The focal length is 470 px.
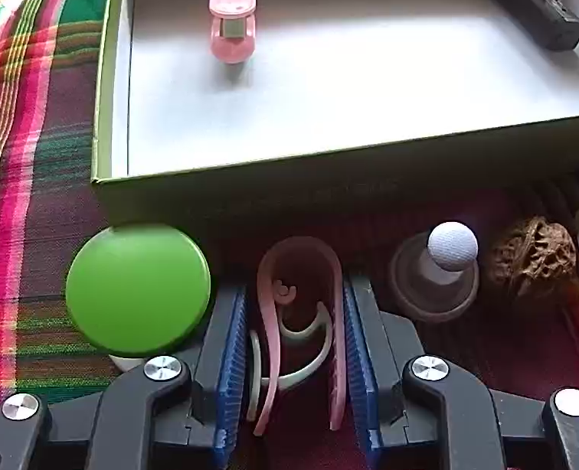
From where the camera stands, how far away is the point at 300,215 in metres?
0.14

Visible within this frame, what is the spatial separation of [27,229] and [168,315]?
0.247 ft

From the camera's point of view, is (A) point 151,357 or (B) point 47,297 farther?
(B) point 47,297

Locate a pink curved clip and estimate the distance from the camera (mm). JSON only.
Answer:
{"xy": [299, 256], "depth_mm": 122}

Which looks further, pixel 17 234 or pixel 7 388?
pixel 17 234

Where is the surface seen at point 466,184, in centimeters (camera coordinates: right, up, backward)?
(5.7, 1.5, -14.3)

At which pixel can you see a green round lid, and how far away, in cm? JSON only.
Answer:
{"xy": [139, 288], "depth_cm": 9.9}

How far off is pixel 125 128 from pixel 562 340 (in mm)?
158

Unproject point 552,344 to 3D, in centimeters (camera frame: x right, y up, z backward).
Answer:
(7.9, -3.6, -12.5)

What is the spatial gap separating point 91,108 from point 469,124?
144 mm

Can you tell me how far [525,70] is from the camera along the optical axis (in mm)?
183

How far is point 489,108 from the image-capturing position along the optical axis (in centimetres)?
17.0

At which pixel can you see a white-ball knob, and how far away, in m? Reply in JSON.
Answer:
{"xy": [439, 273], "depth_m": 0.115}

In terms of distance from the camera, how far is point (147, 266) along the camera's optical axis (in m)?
0.10

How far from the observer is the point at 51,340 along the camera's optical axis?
0.399 feet

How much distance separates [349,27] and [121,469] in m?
0.19

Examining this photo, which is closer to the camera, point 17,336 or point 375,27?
point 17,336

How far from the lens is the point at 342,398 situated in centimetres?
10.7

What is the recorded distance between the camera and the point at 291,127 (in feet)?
0.53

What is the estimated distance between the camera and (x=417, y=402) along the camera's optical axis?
79mm

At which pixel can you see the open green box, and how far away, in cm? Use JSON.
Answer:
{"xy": [371, 166], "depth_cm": 12.2}
